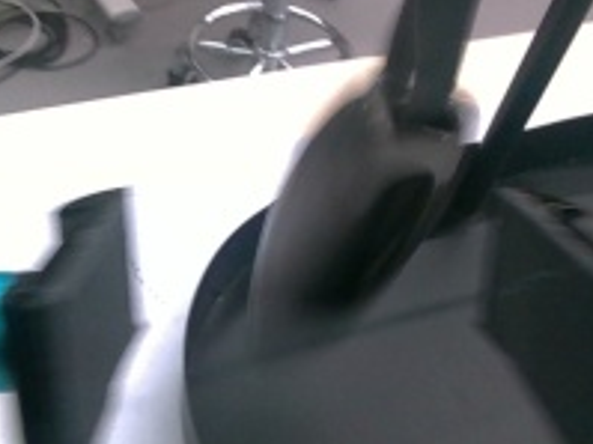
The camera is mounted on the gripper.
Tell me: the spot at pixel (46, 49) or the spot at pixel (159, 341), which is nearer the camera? The spot at pixel (159, 341)
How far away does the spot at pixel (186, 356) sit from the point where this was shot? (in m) 0.19 metres
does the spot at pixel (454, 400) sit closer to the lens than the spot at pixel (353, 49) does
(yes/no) Yes
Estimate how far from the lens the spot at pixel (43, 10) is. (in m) 1.44 metres
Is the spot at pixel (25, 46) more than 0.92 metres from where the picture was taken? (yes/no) Yes
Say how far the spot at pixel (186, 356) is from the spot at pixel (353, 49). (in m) 1.39 metres
